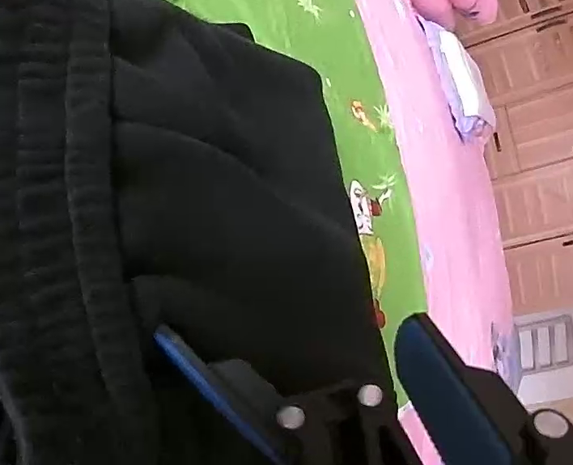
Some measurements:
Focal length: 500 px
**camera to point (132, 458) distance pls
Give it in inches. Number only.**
4.7

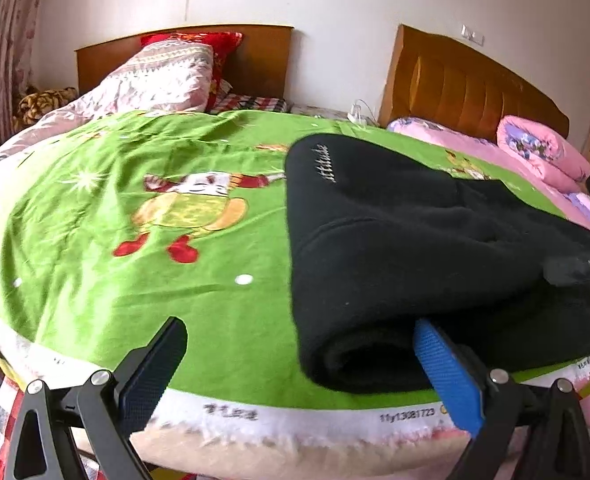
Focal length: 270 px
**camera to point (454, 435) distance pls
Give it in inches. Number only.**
4.0

